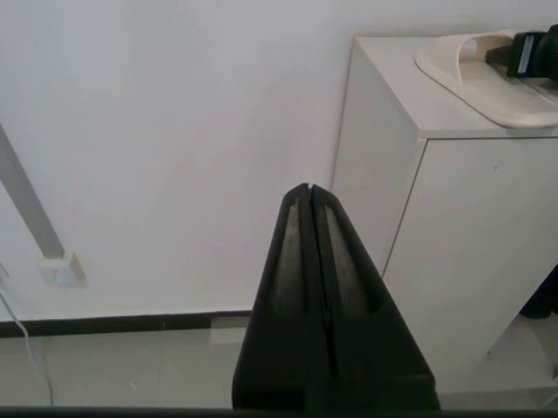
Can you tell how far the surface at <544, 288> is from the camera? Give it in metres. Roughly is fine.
0.80 m
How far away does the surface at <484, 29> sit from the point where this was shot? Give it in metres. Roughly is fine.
0.63 m
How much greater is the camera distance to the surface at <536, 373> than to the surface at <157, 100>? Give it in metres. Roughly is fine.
0.26 m
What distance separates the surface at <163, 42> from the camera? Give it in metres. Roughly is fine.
0.61 m
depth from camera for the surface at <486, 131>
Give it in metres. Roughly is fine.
0.39 m
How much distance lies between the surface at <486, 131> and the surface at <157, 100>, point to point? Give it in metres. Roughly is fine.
0.52 m
